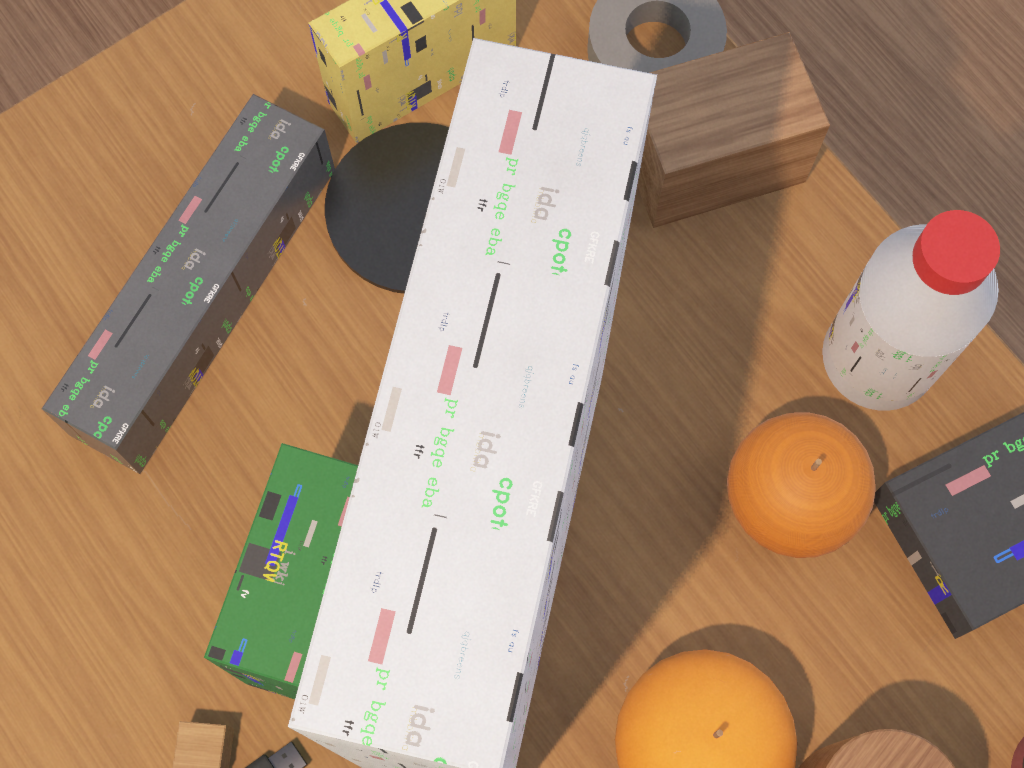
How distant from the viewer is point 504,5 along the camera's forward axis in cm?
67.8

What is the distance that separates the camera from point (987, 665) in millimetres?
631

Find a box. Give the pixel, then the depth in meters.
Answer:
(400, 53), 0.660 meters

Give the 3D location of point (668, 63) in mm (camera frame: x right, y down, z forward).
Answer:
(76, -155, 701)

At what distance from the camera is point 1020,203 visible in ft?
5.22

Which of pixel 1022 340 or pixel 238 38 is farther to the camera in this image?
pixel 1022 340

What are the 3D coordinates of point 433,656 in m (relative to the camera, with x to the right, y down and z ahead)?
(-0.019, 0.068, 0.359)

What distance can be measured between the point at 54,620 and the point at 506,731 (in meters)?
0.35

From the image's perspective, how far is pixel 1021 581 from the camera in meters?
0.61

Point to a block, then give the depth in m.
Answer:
(729, 130), 0.645 m

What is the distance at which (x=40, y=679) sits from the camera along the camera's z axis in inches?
24.81

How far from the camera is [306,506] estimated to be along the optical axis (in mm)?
558

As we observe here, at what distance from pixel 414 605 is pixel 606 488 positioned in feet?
0.98

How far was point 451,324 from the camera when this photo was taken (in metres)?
0.39

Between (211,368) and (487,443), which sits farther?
(211,368)

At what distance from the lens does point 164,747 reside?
0.62 metres

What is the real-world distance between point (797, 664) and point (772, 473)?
0.300ft

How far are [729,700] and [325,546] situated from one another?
6.58 inches

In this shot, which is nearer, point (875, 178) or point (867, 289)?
point (867, 289)
